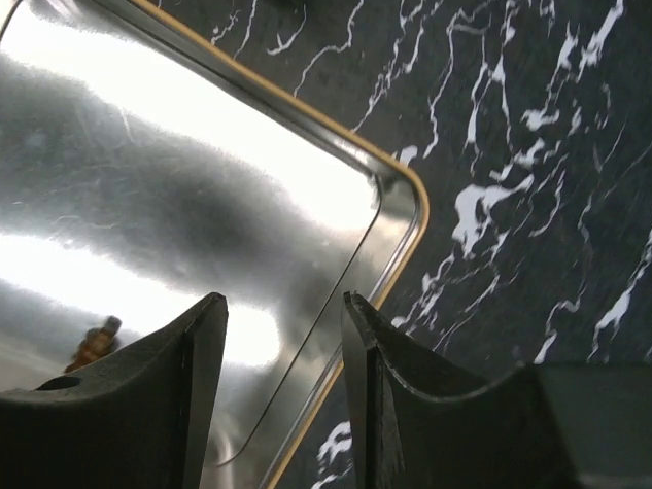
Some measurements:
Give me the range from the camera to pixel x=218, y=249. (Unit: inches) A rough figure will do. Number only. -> 8
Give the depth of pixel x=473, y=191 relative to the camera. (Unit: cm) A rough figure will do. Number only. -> 25
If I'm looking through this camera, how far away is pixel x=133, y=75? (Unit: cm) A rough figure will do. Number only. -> 19
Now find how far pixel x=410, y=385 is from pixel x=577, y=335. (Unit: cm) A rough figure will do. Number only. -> 27
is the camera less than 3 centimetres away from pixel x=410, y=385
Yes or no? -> no
